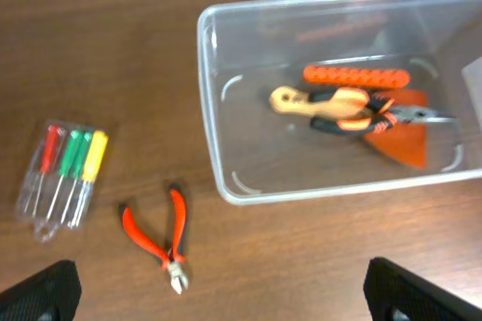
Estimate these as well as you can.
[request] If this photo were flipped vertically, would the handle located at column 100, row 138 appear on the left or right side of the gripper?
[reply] Left.
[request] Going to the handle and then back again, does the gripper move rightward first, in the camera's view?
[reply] No.
